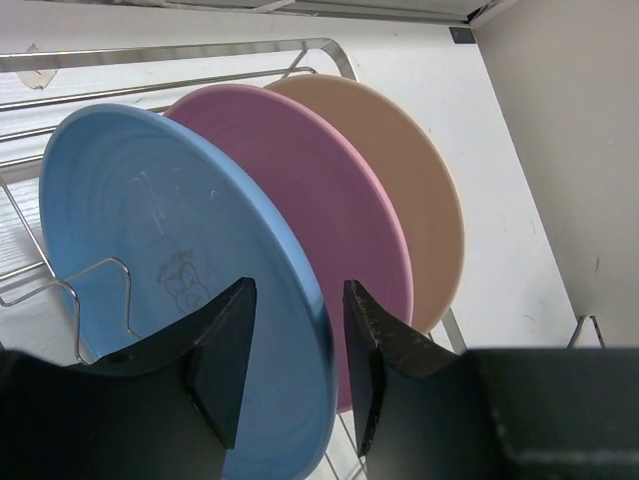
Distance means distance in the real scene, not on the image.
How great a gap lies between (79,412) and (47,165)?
0.192 metres

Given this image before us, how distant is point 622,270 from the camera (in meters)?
0.869

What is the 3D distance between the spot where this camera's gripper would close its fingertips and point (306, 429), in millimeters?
63

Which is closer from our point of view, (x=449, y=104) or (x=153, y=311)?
(x=153, y=311)

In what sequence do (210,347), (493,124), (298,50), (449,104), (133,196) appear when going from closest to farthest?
(210,347) < (133,196) < (298,50) < (449,104) < (493,124)

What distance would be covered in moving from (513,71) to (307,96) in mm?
840

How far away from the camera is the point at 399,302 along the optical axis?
0.584 ft

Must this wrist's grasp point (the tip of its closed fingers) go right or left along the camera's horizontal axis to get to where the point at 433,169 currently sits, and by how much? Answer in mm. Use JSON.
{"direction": "right", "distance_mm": 72}

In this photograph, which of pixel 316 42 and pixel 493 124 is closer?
pixel 316 42

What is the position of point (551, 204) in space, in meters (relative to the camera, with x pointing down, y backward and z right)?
(-0.093, -0.923, 0.569)

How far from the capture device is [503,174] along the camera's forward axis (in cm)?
77.2

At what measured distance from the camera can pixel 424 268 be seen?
0.790 feet

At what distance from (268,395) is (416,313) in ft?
0.385

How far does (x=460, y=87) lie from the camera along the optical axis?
0.723 meters

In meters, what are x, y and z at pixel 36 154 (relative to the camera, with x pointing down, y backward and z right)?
(-0.060, -0.263, -0.187)

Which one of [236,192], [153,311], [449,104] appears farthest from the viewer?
[449,104]

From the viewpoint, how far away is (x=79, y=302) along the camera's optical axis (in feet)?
0.771

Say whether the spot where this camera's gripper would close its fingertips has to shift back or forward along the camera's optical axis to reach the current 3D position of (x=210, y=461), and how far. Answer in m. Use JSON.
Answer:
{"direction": "back", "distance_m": 0.045}

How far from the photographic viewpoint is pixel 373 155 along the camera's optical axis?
9.32 inches

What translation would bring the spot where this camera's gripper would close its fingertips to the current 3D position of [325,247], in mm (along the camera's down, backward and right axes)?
(-15, -49, 12)

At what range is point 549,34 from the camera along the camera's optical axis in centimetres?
81.1

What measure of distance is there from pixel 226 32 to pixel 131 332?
0.313 meters

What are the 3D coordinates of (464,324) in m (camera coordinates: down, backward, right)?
(0.119, -0.578, 0.226)

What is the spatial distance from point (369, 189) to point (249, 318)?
7.5 cm

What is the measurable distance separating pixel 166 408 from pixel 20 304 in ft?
0.750

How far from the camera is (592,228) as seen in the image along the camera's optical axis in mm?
881
